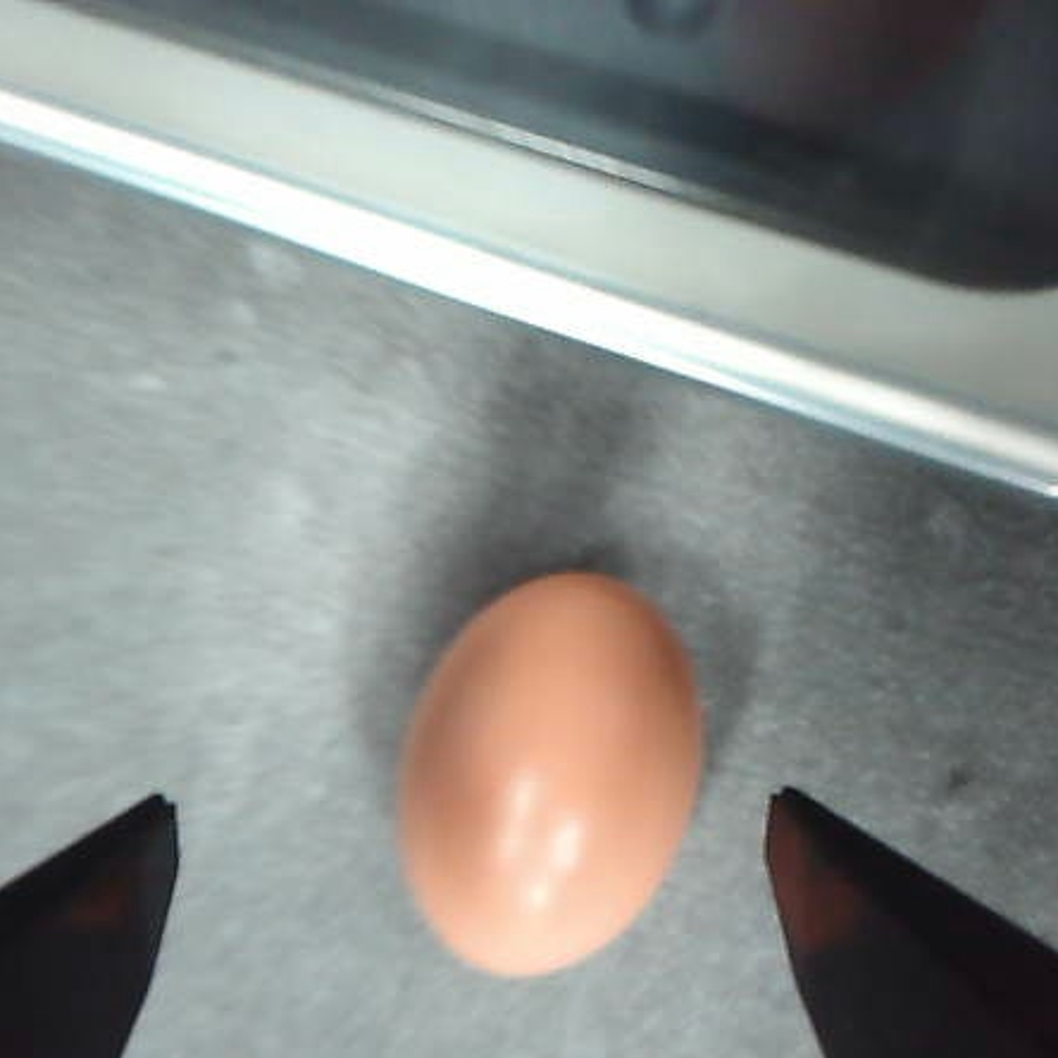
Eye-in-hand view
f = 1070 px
Q: Is the egg located at [549, 770] more than 3 cm wide, edge to edge?
Options: No | Yes
A: Yes
Q: Distance of the egg located at [549, 770] from the lens?
Options: 15 cm | 10 cm
A: 15 cm
